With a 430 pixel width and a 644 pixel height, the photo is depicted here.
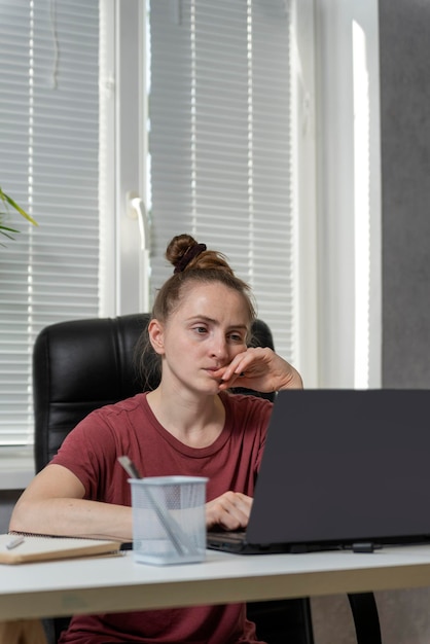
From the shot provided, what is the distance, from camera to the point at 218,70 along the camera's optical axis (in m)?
2.81

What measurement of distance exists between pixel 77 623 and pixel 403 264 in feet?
5.59

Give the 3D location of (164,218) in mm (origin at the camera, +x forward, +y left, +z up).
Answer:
(2682, 151, 307)

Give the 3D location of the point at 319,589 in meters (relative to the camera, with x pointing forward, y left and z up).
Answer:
(0.95, -0.11, -0.28)

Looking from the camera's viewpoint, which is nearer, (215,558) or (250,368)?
(215,558)

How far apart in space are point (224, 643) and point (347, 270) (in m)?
1.60

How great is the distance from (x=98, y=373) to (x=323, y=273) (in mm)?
1231

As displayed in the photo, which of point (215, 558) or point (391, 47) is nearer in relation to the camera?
point (215, 558)

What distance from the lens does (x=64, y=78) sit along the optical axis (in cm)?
258

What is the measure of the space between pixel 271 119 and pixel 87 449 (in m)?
1.66

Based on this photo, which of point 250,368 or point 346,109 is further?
point 346,109

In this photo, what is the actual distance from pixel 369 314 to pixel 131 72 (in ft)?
3.33

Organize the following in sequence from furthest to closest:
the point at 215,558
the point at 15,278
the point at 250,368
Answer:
the point at 15,278, the point at 250,368, the point at 215,558

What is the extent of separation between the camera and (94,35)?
263 centimetres

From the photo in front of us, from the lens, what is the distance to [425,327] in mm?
2811

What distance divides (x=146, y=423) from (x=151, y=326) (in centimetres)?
22

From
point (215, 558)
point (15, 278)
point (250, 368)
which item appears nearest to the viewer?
point (215, 558)

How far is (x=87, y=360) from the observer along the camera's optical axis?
1873 millimetres

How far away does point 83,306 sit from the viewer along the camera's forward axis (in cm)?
256

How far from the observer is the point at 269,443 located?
1.02 m

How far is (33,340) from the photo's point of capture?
249cm

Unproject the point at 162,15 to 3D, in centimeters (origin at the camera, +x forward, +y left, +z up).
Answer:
(272, 16, 92)

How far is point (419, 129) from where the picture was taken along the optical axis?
282cm
